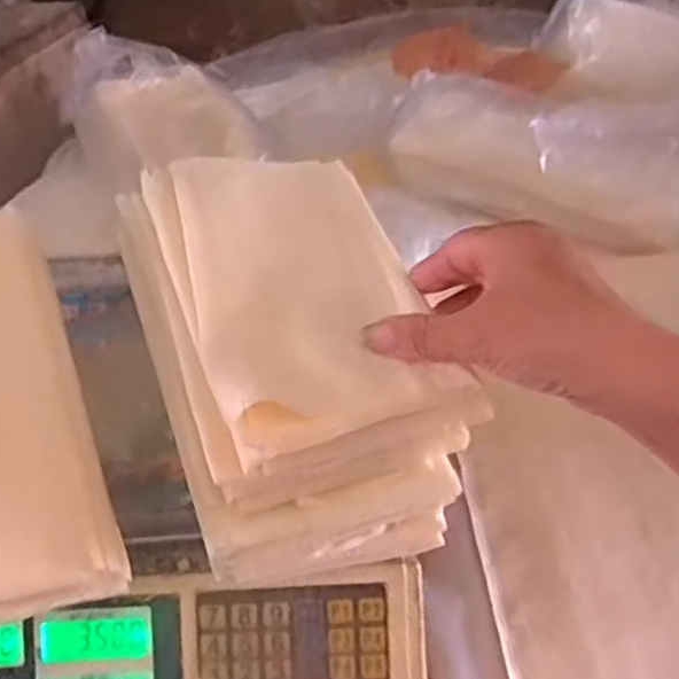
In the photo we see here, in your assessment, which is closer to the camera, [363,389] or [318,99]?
[363,389]

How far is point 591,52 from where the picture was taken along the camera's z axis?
0.826m

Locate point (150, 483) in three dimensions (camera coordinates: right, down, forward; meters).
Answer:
(-0.107, 0.082, 0.478)

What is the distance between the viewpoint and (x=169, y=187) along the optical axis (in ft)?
1.608

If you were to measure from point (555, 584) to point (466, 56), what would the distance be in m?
0.591

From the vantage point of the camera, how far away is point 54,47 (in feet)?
2.931

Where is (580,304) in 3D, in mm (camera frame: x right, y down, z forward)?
(93, -13, 333)

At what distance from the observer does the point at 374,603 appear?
1.536 ft

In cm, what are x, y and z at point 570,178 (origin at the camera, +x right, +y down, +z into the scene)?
(18.7, -13.0, 70.1)

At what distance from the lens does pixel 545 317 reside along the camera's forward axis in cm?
34.0

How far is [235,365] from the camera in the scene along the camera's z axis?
369mm

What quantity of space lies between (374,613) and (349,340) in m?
0.168

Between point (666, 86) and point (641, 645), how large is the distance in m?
0.533

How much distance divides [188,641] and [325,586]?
81mm

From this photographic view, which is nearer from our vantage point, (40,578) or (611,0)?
(40,578)

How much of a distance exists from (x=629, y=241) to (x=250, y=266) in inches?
15.27

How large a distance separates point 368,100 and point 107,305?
411 millimetres

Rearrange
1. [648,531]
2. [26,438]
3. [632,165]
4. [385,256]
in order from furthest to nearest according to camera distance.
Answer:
1. [632,165]
2. [648,531]
3. [385,256]
4. [26,438]

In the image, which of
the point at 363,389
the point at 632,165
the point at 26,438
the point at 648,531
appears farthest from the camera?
the point at 632,165

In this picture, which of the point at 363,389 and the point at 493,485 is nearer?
the point at 363,389

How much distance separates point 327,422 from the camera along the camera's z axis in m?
0.354

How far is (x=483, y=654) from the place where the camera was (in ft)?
1.625

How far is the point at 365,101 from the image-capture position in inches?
34.35
